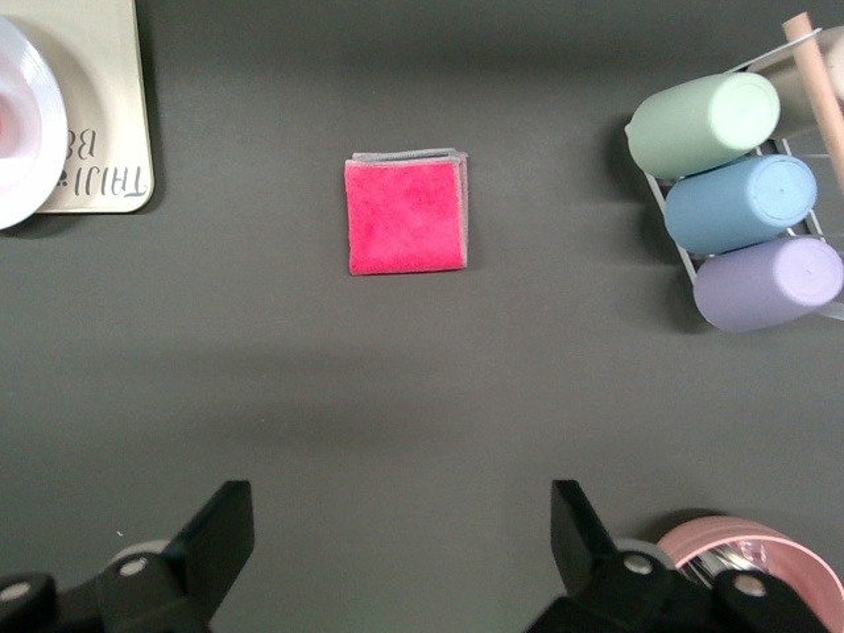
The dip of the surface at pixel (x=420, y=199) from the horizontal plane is 1 degree.
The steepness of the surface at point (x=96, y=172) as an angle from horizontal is 2 degrees.
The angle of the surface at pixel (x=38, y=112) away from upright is 58 degrees.
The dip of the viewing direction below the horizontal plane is 80 degrees.
